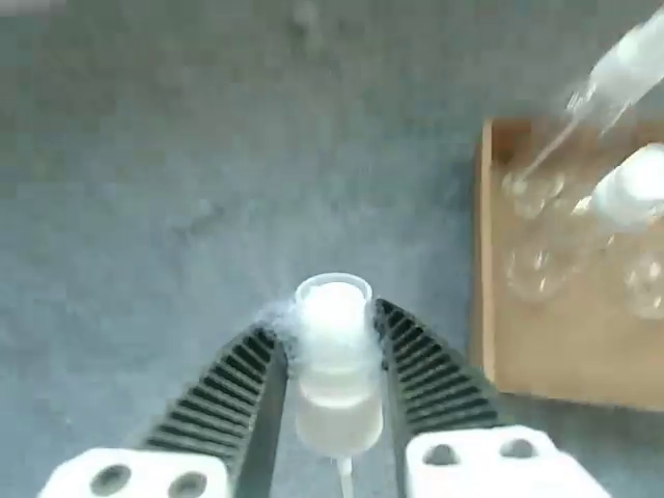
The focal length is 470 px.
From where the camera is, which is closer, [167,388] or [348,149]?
[167,388]

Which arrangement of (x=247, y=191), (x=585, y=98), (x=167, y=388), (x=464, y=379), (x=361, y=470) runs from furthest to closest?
(x=247, y=191) → (x=167, y=388) → (x=361, y=470) → (x=585, y=98) → (x=464, y=379)

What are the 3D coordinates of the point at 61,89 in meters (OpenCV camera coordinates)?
(-0.202, -0.119, 0.352)

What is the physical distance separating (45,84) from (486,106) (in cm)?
32.4

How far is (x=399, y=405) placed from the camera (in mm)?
92

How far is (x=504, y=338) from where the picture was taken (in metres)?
0.28

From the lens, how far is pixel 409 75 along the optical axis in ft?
1.08

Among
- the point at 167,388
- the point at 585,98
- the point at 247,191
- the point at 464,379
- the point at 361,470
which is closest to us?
the point at 464,379

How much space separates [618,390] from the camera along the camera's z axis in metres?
0.27

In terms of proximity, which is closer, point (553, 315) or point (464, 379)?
point (464, 379)

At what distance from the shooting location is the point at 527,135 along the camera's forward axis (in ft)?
0.92

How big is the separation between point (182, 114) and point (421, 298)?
0.697 feet

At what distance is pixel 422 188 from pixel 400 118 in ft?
0.17

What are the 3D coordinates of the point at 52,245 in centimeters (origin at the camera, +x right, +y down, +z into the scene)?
(-19.1, -0.2, 32.3)

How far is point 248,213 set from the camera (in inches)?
12.44

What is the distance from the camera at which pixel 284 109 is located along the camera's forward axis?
0.33 meters

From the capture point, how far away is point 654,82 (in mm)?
187

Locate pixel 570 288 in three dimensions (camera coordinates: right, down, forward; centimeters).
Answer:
(14.4, 2.4, 28.4)

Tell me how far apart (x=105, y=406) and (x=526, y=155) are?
0.993 feet

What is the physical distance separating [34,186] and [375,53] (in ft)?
0.85

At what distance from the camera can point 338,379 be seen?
11.9 cm

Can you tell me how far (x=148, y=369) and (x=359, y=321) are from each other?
22.3 centimetres
